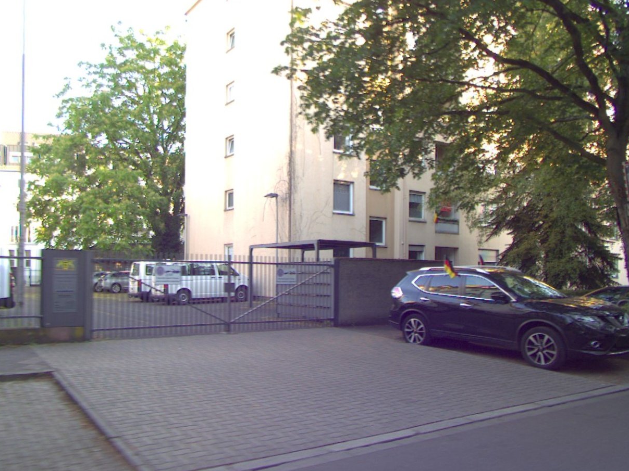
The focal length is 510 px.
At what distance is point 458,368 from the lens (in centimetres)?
847

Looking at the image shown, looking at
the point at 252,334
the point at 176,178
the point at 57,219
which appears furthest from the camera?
the point at 176,178

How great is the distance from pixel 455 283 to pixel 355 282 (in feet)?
12.4

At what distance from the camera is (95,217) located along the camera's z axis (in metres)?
28.3

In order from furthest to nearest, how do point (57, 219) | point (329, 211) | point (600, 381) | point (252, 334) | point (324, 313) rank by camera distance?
point (57, 219) → point (329, 211) → point (324, 313) → point (252, 334) → point (600, 381)

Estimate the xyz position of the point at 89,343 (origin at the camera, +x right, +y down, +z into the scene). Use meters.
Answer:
(-4.16, 1.93, 8.97)

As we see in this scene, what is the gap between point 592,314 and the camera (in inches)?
363

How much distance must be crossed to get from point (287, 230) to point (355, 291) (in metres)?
9.39

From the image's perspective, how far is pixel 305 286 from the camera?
43.3 feet

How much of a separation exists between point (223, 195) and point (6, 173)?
43244 mm

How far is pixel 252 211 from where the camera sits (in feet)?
82.9

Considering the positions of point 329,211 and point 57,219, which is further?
point 57,219

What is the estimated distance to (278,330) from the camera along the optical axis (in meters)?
11.7

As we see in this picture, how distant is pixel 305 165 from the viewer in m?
24.0

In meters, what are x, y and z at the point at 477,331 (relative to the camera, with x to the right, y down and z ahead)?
(3.08, 1.79, 10.30)

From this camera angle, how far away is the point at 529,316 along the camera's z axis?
9484 mm

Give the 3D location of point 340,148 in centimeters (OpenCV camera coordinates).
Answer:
(44, -153, 968)

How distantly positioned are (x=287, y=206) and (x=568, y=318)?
15295 mm

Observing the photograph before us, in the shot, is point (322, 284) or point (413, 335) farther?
point (322, 284)

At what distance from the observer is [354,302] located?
46.4 ft

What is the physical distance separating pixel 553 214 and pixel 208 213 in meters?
17.1

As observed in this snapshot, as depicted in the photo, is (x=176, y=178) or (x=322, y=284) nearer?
(x=322, y=284)

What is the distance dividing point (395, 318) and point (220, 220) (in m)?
17.6
